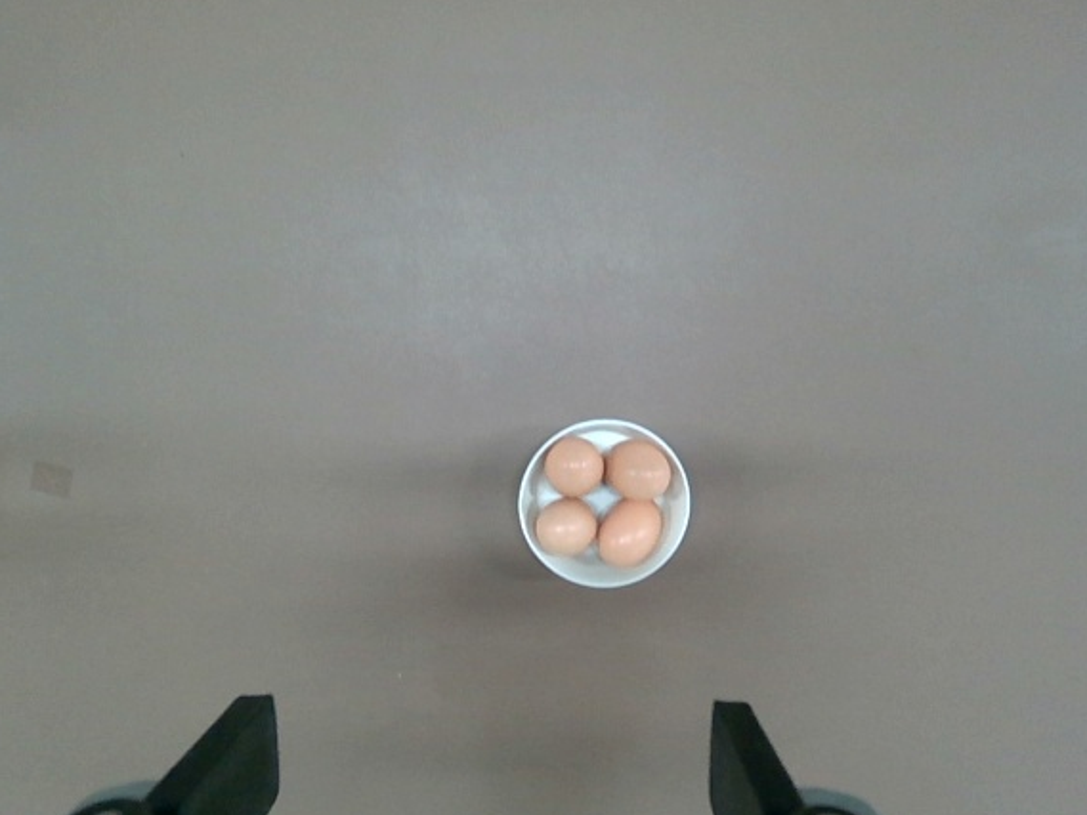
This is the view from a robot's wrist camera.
Query: Does the white bowl at pixel (589, 569) fit in 7.5 centimetres of space side to side? True or false?
Result: false
Query: How wide should I open the fingers to get around the topmost egg at pixel (572, 462), in centimetres? Roughly is fine. Spell it out.
Result: four centimetres
Query: Planning a pinch grasp on the brown egg at pixel (631, 529): how wide is it, in centimetres? Roughly is fine. Spell it out.
Result: four centimetres
Query: Kindly provide the distance between the brown egg at pixel (631, 529) and the white bowl at pixel (589, 569). Give it in centimetres. Roughly is fine. Spell it out.
Result: five centimetres
